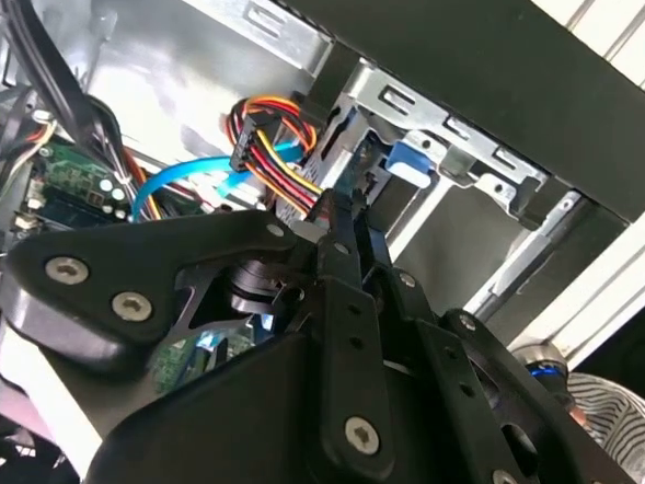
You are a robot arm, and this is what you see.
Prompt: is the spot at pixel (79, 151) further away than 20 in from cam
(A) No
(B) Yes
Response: A

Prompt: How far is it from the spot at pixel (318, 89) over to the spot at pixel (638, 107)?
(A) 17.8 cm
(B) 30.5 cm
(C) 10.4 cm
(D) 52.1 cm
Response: C

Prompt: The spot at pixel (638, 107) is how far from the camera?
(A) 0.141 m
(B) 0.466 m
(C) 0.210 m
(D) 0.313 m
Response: A

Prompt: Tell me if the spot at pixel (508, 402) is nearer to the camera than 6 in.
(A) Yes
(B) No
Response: A

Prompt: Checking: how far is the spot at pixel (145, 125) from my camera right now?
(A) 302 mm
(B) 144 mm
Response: A

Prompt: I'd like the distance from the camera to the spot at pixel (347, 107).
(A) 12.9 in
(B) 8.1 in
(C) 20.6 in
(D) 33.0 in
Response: B

